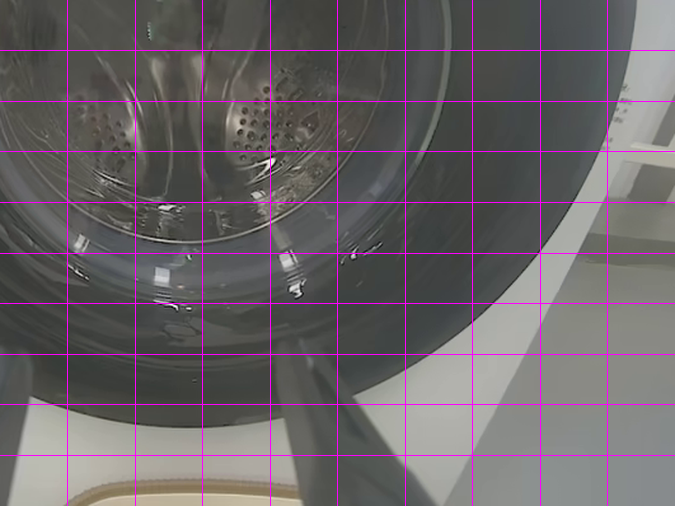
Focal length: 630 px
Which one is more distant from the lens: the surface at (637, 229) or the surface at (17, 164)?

I think the surface at (637, 229).

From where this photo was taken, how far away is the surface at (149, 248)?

The depth is 43.4 cm.

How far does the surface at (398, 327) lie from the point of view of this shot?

The depth is 45.2 cm.

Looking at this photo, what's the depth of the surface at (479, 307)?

About 45.5 cm from the camera.

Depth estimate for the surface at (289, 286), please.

Somewhere near 45.7 cm.

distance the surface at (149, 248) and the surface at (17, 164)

11.1 cm

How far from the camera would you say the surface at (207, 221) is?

About 44.6 cm from the camera.

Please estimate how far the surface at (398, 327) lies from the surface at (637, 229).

Straight line: 116.4 cm.

